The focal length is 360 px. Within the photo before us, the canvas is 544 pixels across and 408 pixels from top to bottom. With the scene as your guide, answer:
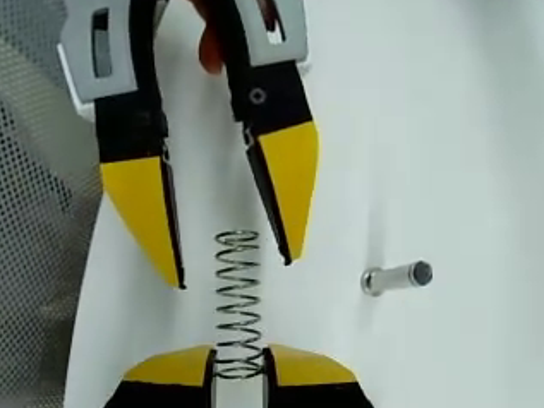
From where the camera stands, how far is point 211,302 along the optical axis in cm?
19.0

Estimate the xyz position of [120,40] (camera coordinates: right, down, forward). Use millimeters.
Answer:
(-47, -53, 101)

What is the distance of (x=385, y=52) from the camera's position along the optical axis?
0.828 feet

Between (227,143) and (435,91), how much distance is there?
16.2 cm

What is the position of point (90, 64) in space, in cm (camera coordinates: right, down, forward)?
(-5.7, -4.5, 9.9)

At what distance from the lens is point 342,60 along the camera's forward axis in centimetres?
24.4

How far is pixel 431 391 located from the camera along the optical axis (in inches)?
7.28

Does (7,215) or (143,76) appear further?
(7,215)

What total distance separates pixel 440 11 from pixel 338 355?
0.302 m

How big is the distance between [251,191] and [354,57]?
129mm

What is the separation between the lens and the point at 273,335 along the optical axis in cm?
18.7

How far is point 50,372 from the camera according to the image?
20.2cm

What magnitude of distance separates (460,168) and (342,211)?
98 millimetres

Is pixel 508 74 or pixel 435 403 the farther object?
pixel 508 74

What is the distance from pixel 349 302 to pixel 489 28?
0.987 feet

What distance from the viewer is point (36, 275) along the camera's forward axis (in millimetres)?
198

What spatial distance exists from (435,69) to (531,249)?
156 millimetres

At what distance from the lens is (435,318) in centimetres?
19.9

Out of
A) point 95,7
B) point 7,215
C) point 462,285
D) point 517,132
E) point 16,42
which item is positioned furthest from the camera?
point 517,132

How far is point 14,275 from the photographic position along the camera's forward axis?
7.08 inches

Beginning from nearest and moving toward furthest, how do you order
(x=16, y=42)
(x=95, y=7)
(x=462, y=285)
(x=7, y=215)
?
(x=95, y=7)
(x=16, y=42)
(x=7, y=215)
(x=462, y=285)

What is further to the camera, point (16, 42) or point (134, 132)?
point (16, 42)

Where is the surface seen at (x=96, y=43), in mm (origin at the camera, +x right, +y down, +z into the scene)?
(-57, -53, 102)
